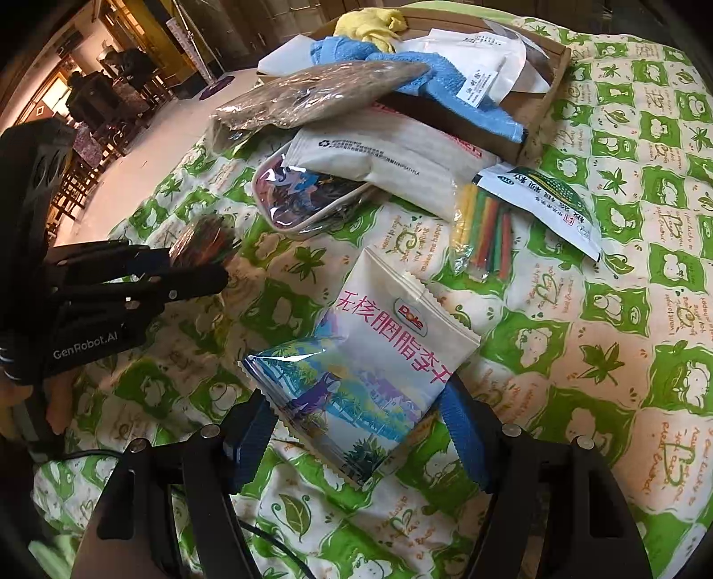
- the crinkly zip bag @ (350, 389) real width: 0.057 meters
